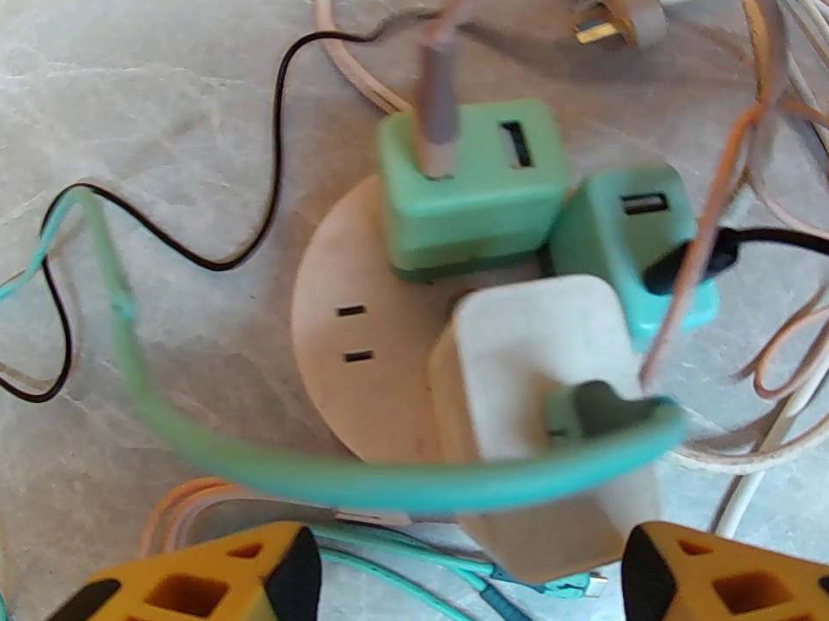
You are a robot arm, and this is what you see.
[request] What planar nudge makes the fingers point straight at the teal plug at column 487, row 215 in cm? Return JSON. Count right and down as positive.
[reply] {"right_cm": 1.4, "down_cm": -3.3}
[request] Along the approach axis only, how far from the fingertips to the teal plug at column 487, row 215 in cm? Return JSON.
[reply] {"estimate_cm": 5.3}
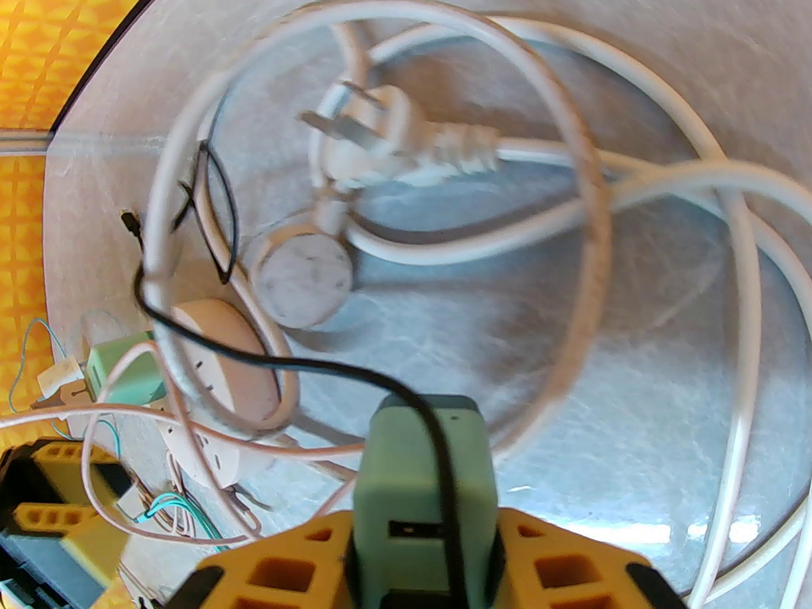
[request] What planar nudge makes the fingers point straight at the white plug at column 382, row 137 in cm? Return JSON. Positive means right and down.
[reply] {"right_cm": -1.1, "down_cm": -6.7}
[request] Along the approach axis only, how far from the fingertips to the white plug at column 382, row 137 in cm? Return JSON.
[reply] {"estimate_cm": 7.2}
